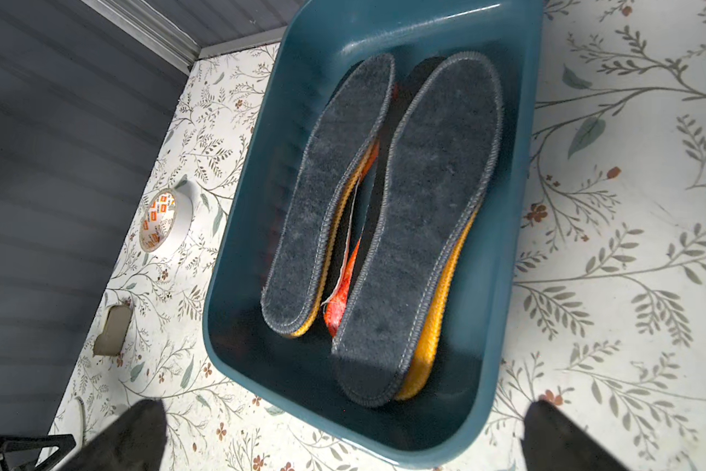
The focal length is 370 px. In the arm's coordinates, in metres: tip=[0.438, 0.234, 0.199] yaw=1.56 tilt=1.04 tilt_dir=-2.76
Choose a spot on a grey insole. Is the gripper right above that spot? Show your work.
Grey insole: at (448, 133)
Where the gripper would land: (476, 415)
Gap right in the picture ≈ -0.002 m
Gap up in the picture ≈ 0.176 m
Picture right, in the arm's axes = (cos(yaw), sin(yaw)) = (cos(1.56), sin(1.56)) = (0.011, 1.000)
Picture up, in the arm's axes = (-sin(yaw), cos(yaw)) = (-1.000, 0.011)
Move = gap right × picture right + gap up × picture up = -0.002 × (0.011, 1.000) + 0.176 × (-1.000, 0.011) = (-0.176, 0.000) m
Goal = tip + move = (0.438, 0.234) + (-0.176, 0.000) = (0.262, 0.234) m
Distance to move = √((-0.176)² + 0.000²) = 0.176 m
Lined up (within 0.02 m)? 0.176 ≥ 0.02, so no
